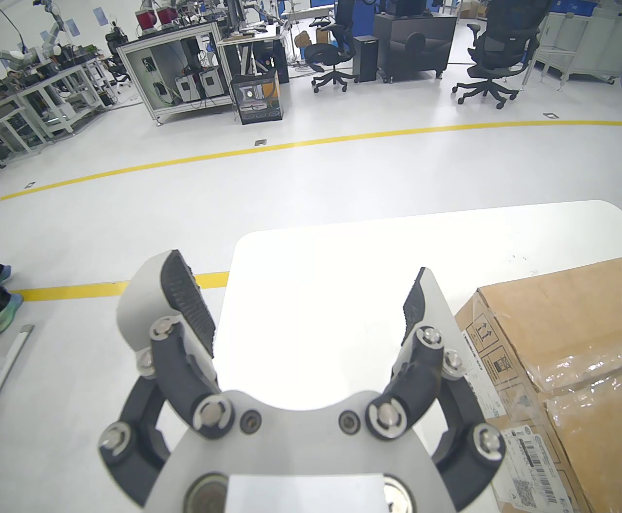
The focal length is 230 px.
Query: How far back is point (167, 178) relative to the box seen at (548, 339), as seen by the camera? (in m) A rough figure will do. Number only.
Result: 1.8
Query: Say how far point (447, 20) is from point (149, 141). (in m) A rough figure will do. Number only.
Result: 3.7
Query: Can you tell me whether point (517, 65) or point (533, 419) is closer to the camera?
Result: point (533, 419)
